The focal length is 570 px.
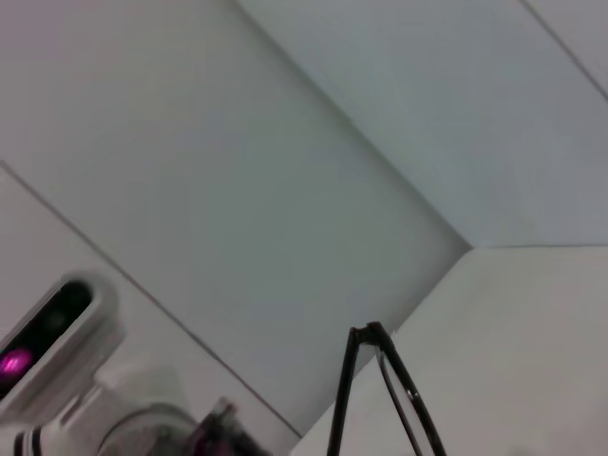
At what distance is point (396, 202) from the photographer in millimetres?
735

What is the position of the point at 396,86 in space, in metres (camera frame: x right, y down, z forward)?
(0.088, -0.147, 0.593)

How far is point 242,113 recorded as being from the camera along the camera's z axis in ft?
2.251

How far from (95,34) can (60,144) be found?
128 millimetres

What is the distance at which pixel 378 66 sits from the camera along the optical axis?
0.586 meters

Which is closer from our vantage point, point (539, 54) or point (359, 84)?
point (539, 54)

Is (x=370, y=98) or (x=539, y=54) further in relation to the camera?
(x=370, y=98)

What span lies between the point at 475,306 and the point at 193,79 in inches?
16.77

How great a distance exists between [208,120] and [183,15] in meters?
0.120

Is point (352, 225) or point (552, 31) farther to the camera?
point (352, 225)

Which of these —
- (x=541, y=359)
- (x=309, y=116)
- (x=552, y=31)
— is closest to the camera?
(x=552, y=31)

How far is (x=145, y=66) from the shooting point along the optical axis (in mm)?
658

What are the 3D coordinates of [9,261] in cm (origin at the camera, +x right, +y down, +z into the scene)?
(-32.9, 3.5, 63.5)

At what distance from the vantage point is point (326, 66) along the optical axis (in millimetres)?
655

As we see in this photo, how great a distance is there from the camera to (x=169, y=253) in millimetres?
674

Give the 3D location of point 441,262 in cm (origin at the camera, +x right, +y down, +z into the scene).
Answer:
(17.1, 4.3, 75.3)

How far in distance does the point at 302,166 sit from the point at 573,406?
0.393 metres

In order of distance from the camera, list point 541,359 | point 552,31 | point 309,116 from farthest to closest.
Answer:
point 309,116 → point 541,359 → point 552,31

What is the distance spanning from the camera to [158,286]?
67.3 cm

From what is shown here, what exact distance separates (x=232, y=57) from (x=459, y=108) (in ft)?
0.919

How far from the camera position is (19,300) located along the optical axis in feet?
2.098

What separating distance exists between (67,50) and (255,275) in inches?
12.87

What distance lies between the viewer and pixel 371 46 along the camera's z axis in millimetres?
566
